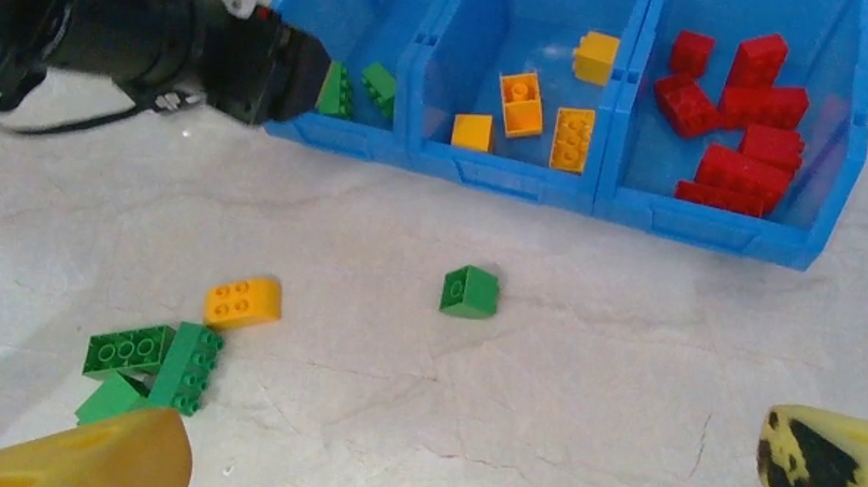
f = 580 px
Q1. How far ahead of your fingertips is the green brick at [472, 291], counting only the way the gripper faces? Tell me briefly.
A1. The green brick at [472, 291]: 29.0 centimeters.

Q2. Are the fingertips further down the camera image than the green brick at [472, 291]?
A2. Yes.

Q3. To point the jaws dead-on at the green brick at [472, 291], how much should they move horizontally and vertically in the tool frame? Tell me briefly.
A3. Shift 0.4 centimeters right and 16.1 centimeters down.

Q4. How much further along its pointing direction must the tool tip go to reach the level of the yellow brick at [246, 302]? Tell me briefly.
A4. Approximately 31.0 centimeters.

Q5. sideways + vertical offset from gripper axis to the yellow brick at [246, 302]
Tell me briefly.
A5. It's 17.4 centimeters left and 18.6 centimeters down.

